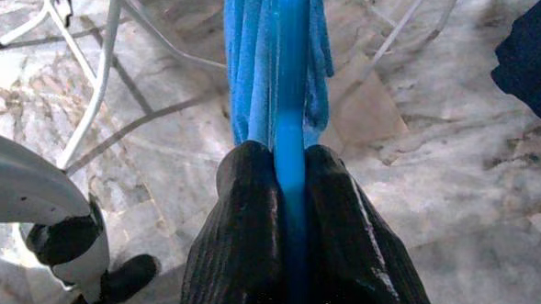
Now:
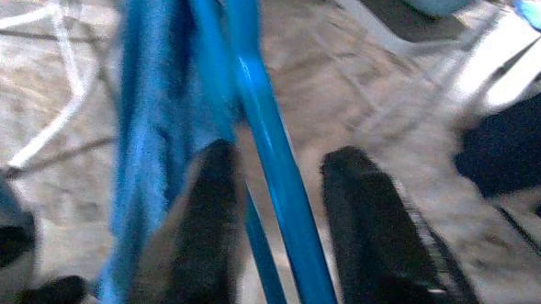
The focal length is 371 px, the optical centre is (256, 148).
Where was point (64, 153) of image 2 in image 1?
[100, 145]
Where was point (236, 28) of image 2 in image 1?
moved
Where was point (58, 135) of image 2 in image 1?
[89, 130]
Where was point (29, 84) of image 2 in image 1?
[50, 88]
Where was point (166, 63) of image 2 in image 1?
moved
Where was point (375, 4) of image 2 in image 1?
out of view
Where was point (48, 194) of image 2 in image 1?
[97, 186]
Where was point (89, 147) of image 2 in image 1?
[120, 134]
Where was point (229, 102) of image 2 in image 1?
moved
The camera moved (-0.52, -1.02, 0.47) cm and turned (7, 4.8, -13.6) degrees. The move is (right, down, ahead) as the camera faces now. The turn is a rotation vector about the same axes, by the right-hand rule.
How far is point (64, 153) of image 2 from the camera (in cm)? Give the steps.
Same point in image 1: (100, 145)
Lens distortion: small
With the camera's turn undone = (100, 145) rotated by (-7, -4.8, 13.6) degrees = (62, 149)
Disparity in y = 149 - 153 = -4 px, too small to triangulate
Depth: about 93.8 cm
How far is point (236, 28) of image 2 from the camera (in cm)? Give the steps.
Same point in image 1: it moved, so can't triangulate
Depth: about 9.8 cm
